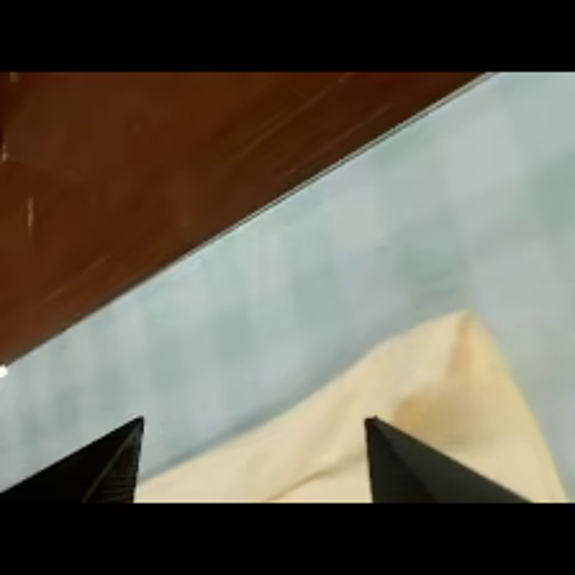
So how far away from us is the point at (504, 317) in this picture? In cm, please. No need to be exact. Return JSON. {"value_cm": 30}
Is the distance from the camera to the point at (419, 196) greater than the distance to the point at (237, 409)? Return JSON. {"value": false}
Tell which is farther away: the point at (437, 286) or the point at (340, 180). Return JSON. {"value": "point at (340, 180)"}
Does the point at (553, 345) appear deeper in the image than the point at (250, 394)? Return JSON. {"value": false}
